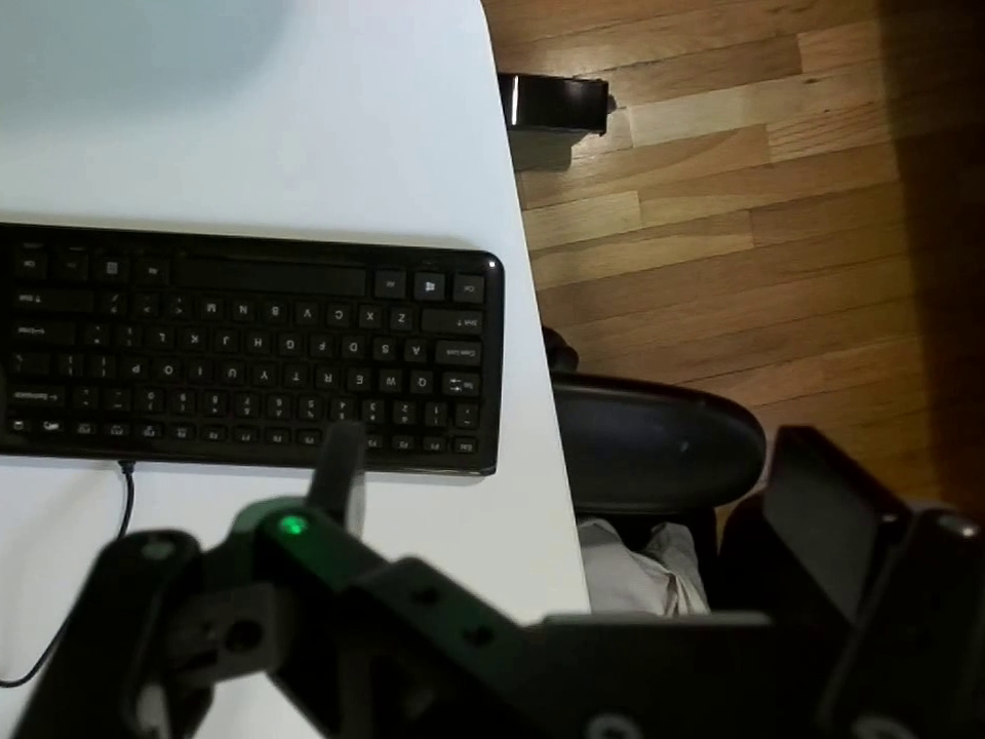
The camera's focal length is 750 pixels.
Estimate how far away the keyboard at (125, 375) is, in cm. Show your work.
Physical size ≈ 13.7 cm
Edges: (122, 457), (132, 231)
Apparent size = sqrt((132 - 122)^2 + (457 - 231)^2) = 226 px
Distance = focal length * physical size / apparent size = 750 * 13.7 / 226 = 45.5 cm
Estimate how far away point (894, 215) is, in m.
1.215
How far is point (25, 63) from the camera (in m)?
0.450
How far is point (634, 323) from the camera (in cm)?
122.4
